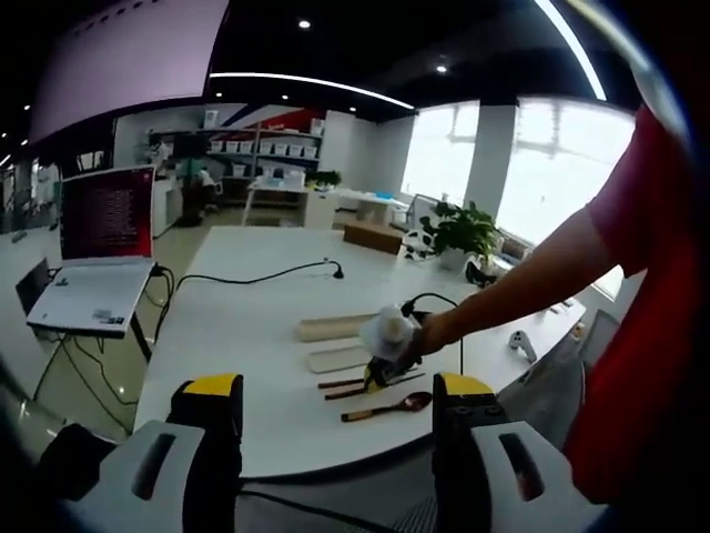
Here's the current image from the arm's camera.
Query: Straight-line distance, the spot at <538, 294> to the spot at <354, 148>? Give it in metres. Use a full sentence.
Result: The spot at <538, 294> and the spot at <354, 148> are 6.386 metres apart.
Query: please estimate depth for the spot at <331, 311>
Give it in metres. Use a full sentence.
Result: Measured from the camera, the spot at <331, 311> is 0.638 metres away.
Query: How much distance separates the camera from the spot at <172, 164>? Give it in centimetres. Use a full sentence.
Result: From where the picture was taken, the spot at <172, 164> is about 339.2 centimetres away.
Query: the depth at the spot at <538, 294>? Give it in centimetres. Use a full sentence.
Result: The distance from the camera to the spot at <538, 294> is 22.9 centimetres.
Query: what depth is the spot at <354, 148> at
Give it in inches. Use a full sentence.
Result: In this image, the depth of the spot at <354, 148> is roughly 224.5 inches.
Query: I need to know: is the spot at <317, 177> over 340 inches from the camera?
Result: Nope.
